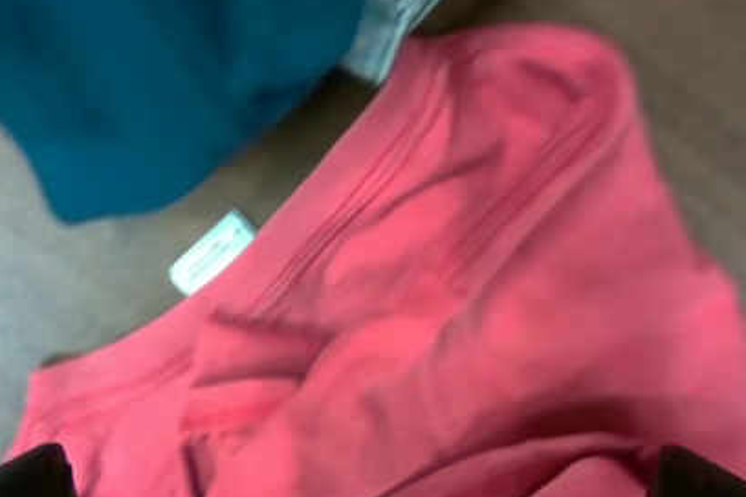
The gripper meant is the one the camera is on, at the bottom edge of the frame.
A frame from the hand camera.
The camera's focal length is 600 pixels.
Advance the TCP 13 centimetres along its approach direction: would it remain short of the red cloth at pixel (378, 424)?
Nope.
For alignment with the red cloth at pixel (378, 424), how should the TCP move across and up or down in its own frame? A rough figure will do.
1 centimetre to the right, 7 centimetres down.
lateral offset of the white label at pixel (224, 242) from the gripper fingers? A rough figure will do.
5 centimetres to the left.
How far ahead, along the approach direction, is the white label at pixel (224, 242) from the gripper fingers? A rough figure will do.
12 centimetres.
